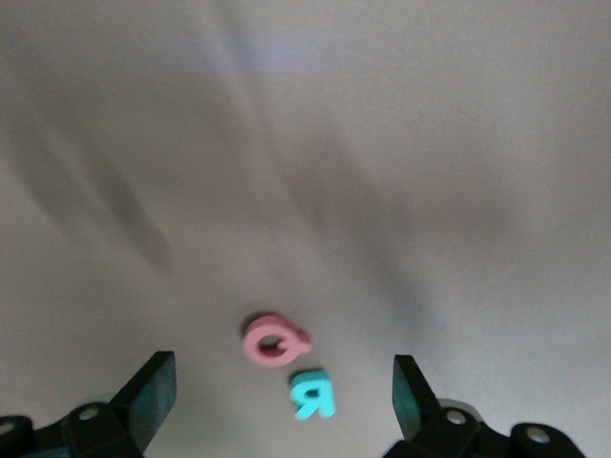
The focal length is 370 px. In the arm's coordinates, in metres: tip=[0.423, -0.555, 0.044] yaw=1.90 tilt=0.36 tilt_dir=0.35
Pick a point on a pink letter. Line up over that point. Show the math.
Pink letter: pixel (293, 343)
Spot straight below the gripper: (289, 303)
Error right in the picture ≈ 0.002 m
Error up in the picture ≈ -0.024 m
Picture right, in the arm's axes = (cos(yaw), sin(yaw)) = (cos(1.90), sin(1.90)) = (-0.323, 0.946)
Picture up, in the arm's axes = (-sin(yaw), cos(yaw)) = (-0.946, -0.323)
Move = error right · picture right + error up · picture up = 0.002 · (-0.323, 0.946) + (-0.024) · (-0.946, -0.323) = (0.022, 0.010) m
Goal = tip + move = (0.423, -0.555) + (0.022, 0.010) = (0.445, -0.545) m
Distance to move = √(0.022² + 0.010²) = 0.024 m
Already lined up (within 0.02 m)? 0.024 ≥ 0.02, so no
